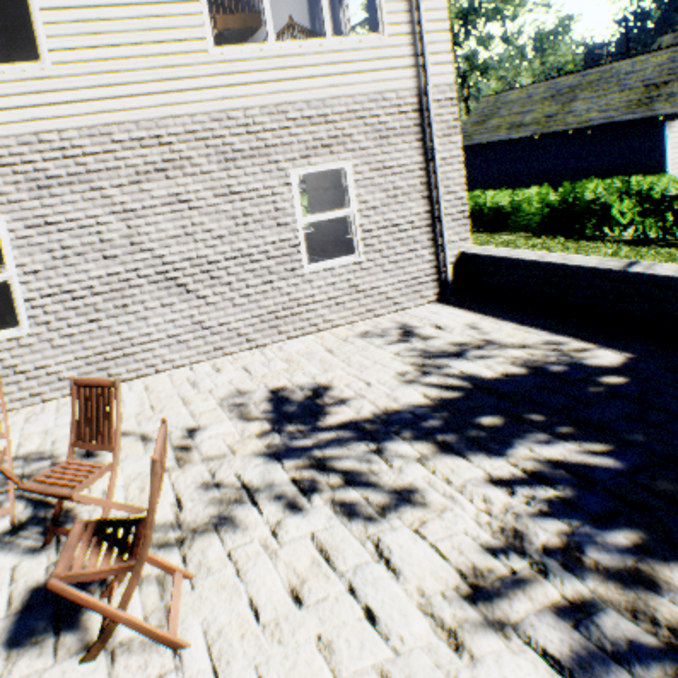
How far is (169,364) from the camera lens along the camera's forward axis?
773 centimetres

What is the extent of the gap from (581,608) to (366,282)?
6.03 metres

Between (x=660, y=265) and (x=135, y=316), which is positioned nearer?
(x=660, y=265)

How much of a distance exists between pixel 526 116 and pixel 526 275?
1820 cm

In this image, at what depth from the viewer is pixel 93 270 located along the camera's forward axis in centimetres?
694

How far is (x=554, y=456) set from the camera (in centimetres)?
481

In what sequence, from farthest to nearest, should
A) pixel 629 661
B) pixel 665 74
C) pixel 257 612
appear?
1. pixel 665 74
2. pixel 257 612
3. pixel 629 661

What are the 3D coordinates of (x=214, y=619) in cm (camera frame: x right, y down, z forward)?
(-77, 163, 345)

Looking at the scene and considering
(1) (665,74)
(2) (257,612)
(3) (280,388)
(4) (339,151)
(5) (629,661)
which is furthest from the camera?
(1) (665,74)

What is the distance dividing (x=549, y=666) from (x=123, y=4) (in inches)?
305

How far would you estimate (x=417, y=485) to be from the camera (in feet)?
15.0

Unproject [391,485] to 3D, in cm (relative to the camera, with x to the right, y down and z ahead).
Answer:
(37, 111, 461)

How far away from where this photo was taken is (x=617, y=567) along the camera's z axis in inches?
144

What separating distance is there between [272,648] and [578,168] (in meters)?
22.0

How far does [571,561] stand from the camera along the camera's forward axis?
3730 mm

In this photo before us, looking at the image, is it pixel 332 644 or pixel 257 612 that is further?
pixel 257 612

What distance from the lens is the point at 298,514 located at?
4.34 metres

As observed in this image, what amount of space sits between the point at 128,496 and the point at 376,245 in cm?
553

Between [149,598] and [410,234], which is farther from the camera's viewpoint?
[410,234]

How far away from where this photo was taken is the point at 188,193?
7.28 m

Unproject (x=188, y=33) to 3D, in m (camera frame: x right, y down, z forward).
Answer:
(-2.05, -4.19, 6.76)

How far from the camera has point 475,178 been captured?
26300 millimetres

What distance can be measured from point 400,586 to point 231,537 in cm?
126
